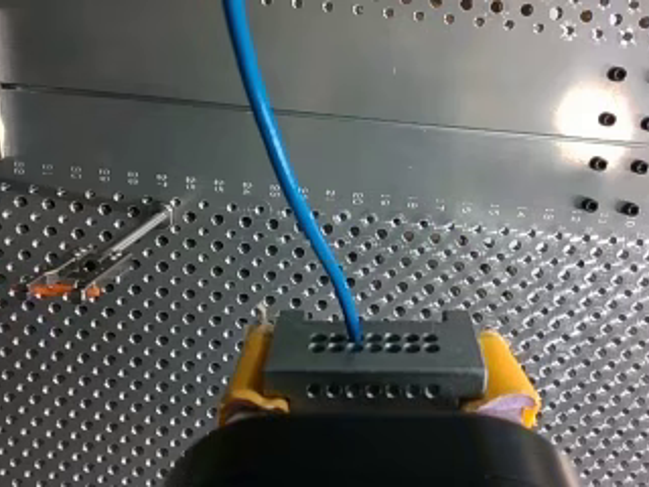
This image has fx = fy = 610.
Operator: In the actual world, the point at (355, 193) is how far from the point at (116, 100) (m)?
Robot: 0.175 meters
Operator: Tell me how far into the scene the point at (355, 193) sits, measured from the camera. Answer in m.
Robot: 0.440 meters
Operator: Tell me the distance from the camera to the point at (90, 61). Answer in m.
Robot: 0.426 meters
Operator: Taking depth into account, what's the distance between the point at (433, 260) and the point at (153, 289) (m)?
Robot: 0.212 meters
Operator: distance camera the point at (433, 260)
Answer in m.
Robot: 0.456 meters
Operator: Find the depth of the point at (248, 124). Answer in m.
Robot: 0.431 meters
